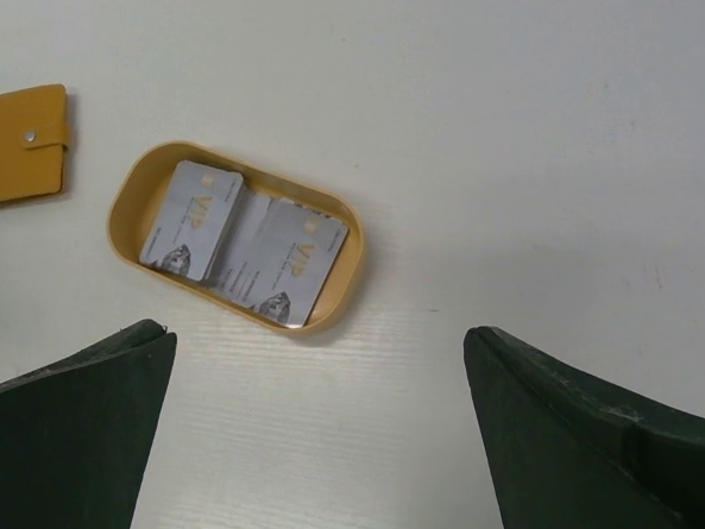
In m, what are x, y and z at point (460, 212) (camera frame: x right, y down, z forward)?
(0.079, -0.038, 0.384)

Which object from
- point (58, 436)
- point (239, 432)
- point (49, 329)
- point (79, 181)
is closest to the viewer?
point (58, 436)

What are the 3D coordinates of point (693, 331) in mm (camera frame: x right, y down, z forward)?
(224, 44, 347)

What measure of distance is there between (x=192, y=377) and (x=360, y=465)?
0.453ft

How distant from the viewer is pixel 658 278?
0.36 m

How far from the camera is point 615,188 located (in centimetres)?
37.6

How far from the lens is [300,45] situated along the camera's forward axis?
436 millimetres

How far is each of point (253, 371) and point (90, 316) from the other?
143 mm

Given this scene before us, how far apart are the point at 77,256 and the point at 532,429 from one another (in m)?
0.41

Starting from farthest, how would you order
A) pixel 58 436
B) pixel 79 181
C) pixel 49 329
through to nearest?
pixel 79 181 > pixel 49 329 > pixel 58 436

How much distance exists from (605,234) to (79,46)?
18.88 inches

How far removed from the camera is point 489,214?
38.1cm

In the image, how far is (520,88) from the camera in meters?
0.40

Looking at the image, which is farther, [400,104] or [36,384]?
[400,104]

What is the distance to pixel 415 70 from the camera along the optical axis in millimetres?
418

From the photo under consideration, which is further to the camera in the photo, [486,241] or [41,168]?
[41,168]

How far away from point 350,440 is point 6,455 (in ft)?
0.98

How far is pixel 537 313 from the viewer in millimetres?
360

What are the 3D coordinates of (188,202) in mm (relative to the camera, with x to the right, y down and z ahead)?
(-124, -47, 381)

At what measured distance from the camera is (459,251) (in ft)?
1.24

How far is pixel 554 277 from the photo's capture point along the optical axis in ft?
1.20

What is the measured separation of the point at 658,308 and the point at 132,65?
0.47 metres
